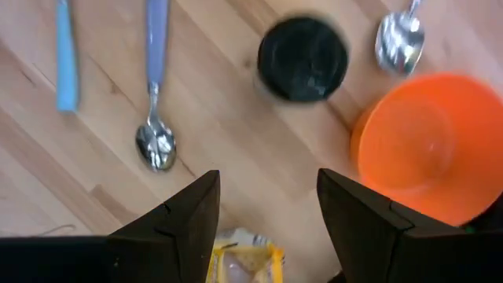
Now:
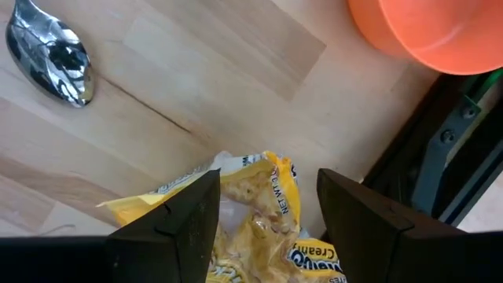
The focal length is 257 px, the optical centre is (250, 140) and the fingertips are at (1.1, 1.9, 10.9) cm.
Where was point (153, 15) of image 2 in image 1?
[221, 129]
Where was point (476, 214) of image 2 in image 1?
out of view
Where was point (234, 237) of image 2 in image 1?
out of view
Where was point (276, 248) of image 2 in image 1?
out of view
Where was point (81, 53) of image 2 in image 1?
[171, 139]
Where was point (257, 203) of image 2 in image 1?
[254, 276]
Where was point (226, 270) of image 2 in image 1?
out of view
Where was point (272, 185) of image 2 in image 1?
[267, 268]
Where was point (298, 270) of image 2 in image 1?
out of view
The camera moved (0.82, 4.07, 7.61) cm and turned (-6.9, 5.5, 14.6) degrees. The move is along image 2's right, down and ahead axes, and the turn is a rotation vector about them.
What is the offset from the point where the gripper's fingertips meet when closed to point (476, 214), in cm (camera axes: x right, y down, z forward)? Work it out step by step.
In image 1: out of view, so can't triangulate
Depth by eye ≈ 20.1 cm
Right of the camera ≈ 18.0 cm
Down from the camera ≈ 5.9 cm
From the fingertips = (right, down, depth) − fingertips = (18.0, 5.9, 20.1) − (1.1, 1.9, 10.9) = (16.9, 4.0, 9.2) cm
Would the fingertips close on that exact spot? no
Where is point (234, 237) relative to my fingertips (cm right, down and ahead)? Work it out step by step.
In image 1: out of view, so can't triangulate
Depth by eye ≈ 13.3 cm
Right of the camera = (x − centre x) × depth ÷ focal length = (234 − 250) × 13.3 ÷ 257 = -0.8 cm
Down from the camera = (y − centre y) × depth ÷ focal length = (237 − 140) × 13.3 ÷ 257 = 5.0 cm
From the fingertips = (right, down, depth) − fingertips = (-0.8, 5.0, 13.3) − (1.1, 1.9, 10.9) = (-1.9, 3.1, 2.4) cm
Would the fingertips close on that exact spot? no
